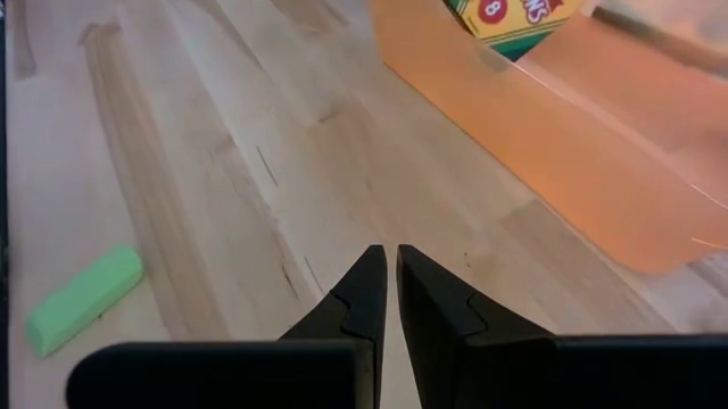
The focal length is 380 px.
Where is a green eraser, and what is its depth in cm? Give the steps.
Pixel: (72, 307)
Edges: (70, 283), (96, 316)
Apparent size = sqrt((96 - 70)^2 + (316 - 283)^2) = 42 px
Actual size ≈ 2.2 cm
Depth = focal length * actual size / apparent size = 380 * 2.2 / 42 = 19.9 cm
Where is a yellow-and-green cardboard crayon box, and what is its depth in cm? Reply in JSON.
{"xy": [512, 23], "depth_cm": 17.8}
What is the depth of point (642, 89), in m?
0.251
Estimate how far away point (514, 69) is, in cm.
17.5
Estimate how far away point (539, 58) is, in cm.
27.7
